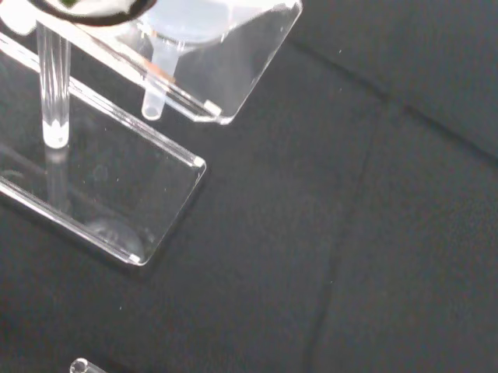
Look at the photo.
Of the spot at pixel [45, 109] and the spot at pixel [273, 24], the spot at pixel [45, 109] is lower.
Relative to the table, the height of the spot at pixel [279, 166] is 0.0 in.
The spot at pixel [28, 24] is 6.0 in above the table.
